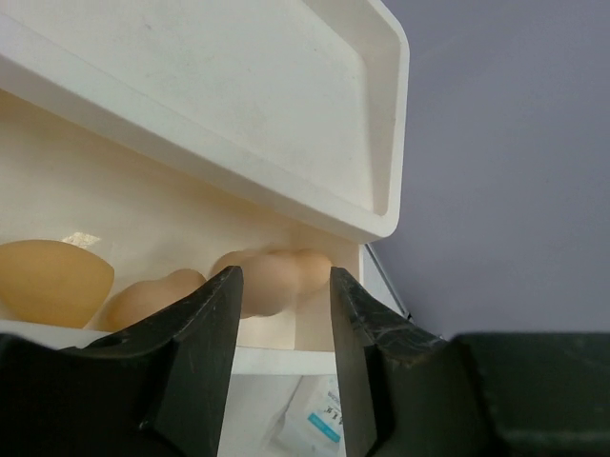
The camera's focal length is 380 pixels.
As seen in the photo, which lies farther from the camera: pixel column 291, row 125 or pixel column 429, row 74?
Pixel column 429, row 74

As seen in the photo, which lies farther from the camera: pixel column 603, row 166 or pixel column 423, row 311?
Pixel column 423, row 311

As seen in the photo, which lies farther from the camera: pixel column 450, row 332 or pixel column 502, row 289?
Pixel column 450, row 332

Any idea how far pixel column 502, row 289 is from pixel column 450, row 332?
Approx. 0.155 m

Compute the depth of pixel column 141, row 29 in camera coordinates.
Approx. 0.183 m

